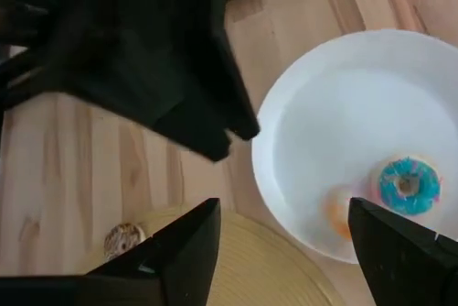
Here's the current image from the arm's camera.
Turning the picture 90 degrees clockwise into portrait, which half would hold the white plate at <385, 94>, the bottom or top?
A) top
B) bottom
B

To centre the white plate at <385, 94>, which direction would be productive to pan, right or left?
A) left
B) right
B

